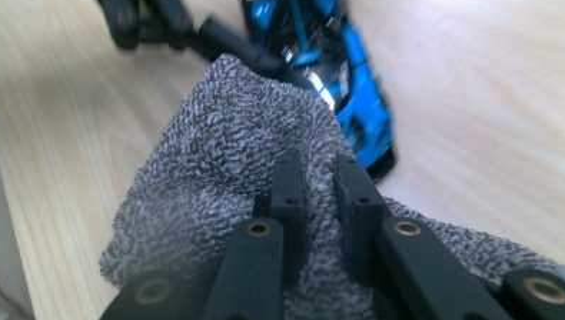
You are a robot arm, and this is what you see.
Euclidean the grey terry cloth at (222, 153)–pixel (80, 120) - 18 cm
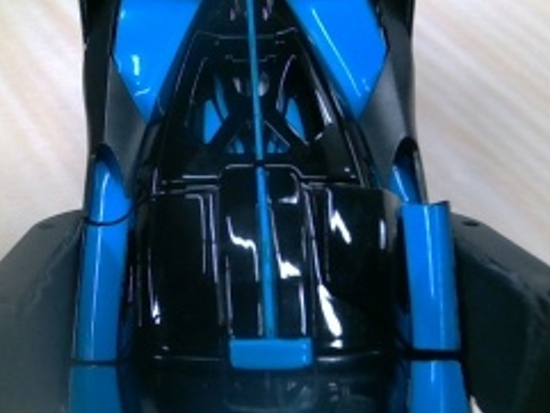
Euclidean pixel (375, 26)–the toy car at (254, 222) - 4 cm
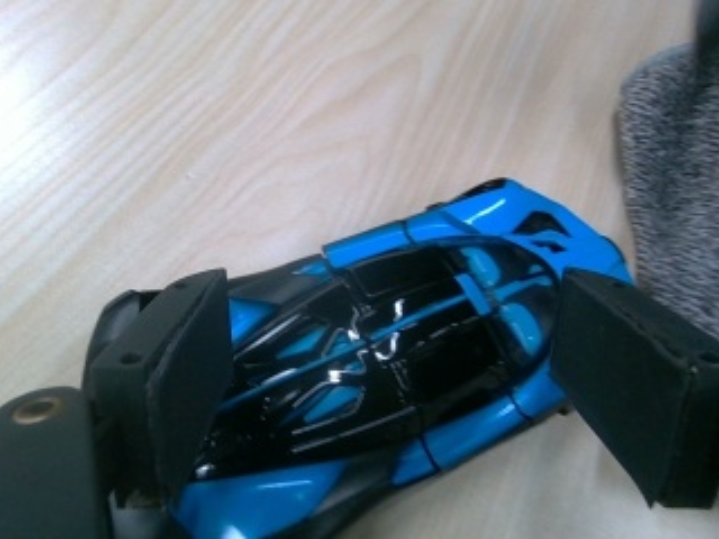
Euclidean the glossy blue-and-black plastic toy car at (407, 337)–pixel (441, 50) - 16 cm
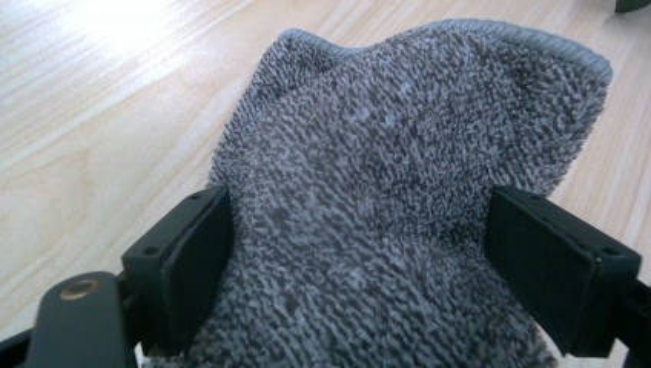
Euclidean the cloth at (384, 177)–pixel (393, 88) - 3 cm
